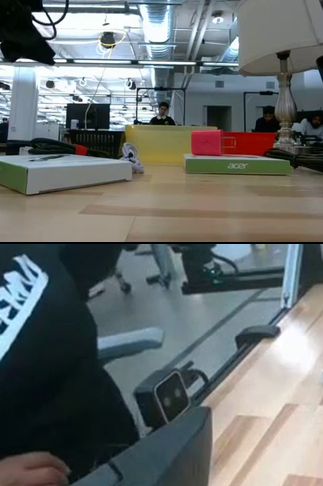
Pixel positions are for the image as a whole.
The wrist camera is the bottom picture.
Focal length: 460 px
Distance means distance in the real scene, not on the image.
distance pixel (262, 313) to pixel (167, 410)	39.3 cm.
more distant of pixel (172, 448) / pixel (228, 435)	Pixel (228, 435).
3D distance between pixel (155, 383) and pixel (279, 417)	12.6 cm.
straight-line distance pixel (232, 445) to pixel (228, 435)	1.8 cm.
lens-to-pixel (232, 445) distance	41.8 cm.
